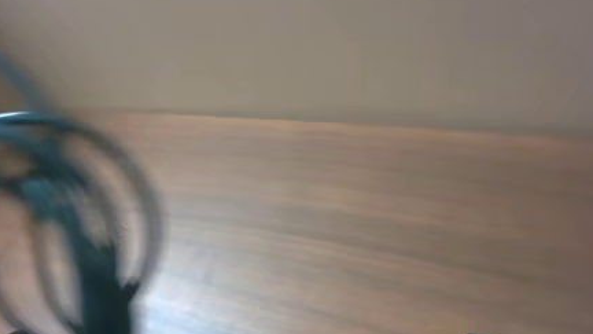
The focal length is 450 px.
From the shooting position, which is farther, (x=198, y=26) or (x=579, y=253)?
(x=198, y=26)

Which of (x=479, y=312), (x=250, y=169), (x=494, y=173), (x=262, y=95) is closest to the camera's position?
(x=479, y=312)

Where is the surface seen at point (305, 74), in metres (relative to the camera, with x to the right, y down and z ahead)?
(0.012, -0.145, 0.719)

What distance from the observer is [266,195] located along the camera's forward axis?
2.184 ft

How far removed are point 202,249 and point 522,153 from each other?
45.1cm

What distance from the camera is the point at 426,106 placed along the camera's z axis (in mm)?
686

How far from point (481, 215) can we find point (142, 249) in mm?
465

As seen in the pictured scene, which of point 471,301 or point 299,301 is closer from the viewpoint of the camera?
point 471,301

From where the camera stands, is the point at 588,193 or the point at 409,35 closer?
the point at 588,193

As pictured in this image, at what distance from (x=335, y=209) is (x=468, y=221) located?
0.546 feet

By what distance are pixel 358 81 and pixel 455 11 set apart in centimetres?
16.7

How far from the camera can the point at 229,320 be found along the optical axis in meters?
0.525

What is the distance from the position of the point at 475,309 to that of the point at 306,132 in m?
0.382

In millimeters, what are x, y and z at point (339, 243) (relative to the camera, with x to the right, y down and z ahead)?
(54, 99, 575)

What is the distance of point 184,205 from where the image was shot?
69.0 cm

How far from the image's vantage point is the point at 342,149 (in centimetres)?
70.2

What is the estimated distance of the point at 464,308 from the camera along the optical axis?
0.481 m

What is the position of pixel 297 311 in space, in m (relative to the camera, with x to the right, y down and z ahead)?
(0.000, 0.170, 0.517)

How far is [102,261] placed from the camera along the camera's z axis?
94 millimetres

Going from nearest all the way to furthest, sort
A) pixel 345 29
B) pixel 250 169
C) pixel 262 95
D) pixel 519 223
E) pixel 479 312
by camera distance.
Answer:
pixel 479 312 → pixel 519 223 → pixel 345 29 → pixel 250 169 → pixel 262 95

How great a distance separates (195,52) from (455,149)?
44.5 centimetres

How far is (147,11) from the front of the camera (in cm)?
73.2

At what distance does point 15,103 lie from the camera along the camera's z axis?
3.117 feet
